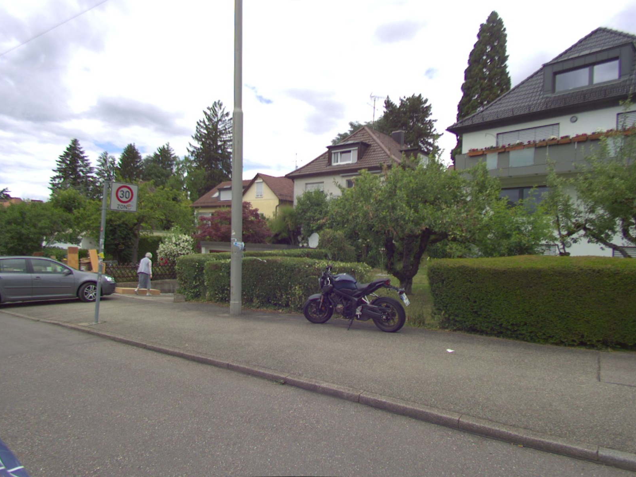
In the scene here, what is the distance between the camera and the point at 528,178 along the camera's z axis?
1922cm

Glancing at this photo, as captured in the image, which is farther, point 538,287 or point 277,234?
point 277,234

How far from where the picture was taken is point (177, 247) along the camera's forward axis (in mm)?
18211

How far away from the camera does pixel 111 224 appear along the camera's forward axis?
22.4m

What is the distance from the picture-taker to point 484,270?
659 cm

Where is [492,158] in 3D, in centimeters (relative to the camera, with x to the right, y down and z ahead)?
(834, -373, 1945)

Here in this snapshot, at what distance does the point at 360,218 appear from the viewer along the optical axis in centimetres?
907

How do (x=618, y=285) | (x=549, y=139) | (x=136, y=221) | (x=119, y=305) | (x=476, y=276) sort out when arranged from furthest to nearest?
(x=136, y=221) > (x=549, y=139) > (x=119, y=305) > (x=476, y=276) > (x=618, y=285)

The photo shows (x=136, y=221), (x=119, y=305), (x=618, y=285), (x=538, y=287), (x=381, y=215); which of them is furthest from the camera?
(x=136, y=221)

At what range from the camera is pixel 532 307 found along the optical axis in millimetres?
6255

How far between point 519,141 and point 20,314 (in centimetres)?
1974

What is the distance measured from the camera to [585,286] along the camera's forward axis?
230 inches

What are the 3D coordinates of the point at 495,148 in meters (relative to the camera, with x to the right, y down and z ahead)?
(8.35, -4.13, 19.18)

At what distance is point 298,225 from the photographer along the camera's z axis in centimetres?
2465

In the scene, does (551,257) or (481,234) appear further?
(481,234)

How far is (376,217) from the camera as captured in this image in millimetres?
9211

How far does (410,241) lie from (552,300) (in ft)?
18.6

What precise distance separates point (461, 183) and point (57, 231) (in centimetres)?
1915

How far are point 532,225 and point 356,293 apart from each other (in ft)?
14.3

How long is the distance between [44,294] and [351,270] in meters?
9.56

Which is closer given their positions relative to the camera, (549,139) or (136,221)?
(549,139)

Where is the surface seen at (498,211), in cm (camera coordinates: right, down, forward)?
(410, -59, 928)

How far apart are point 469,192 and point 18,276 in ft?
42.1
